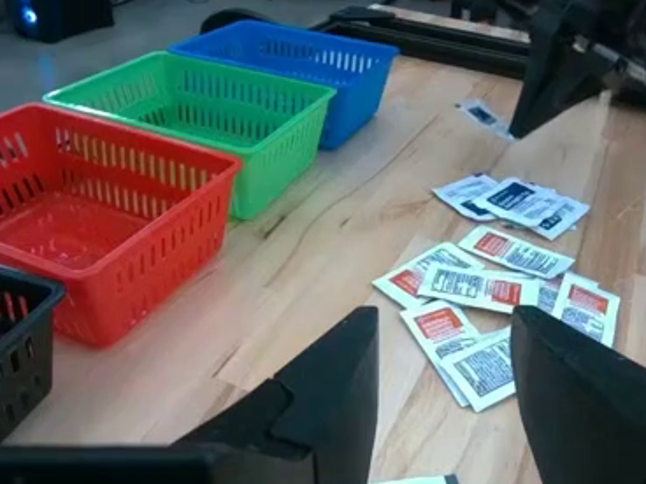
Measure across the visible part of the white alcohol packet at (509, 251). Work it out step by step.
Real span: about 6.2 cm
Opposite edges: (467, 236), (562, 271)
Span in the image = sqrt((562 - 467)^2 + (271 - 236)^2) = 101 px
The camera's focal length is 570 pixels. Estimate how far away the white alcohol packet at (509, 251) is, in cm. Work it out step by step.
Distance from the camera = focal length * real span / span in the image = 570 * 6.2 / 101 = 35.0 cm
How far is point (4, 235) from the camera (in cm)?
31.7
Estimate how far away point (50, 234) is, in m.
0.325
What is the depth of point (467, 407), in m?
0.250
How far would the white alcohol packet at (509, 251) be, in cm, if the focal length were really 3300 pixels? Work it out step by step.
Distance from the camera = focal length * real span / span in the image = 3300 * 6.2 / 101 = 202.6 cm
